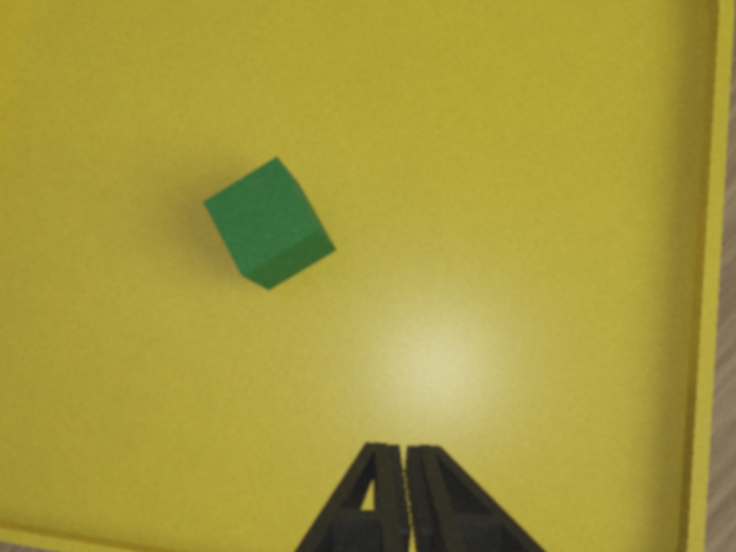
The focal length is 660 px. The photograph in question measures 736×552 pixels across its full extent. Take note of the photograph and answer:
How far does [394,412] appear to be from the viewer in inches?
8.14

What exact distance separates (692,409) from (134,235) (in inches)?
7.41

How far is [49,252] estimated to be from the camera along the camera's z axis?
237mm

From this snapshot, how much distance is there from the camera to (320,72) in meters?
0.233

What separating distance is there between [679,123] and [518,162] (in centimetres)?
5.0

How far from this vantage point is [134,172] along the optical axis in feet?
0.778

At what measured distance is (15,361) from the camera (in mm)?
231

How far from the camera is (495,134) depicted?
21.8 centimetres

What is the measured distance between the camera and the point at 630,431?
0.639 feet

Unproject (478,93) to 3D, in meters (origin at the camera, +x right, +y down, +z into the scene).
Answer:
(0.036, -0.060, 0.222)

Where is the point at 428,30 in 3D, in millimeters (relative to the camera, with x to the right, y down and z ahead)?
(20, -83, 229)

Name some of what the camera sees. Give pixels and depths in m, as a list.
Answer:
- block [270,226]: 0.196 m
- tray [443,195]: 0.217 m

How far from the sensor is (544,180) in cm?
21.3
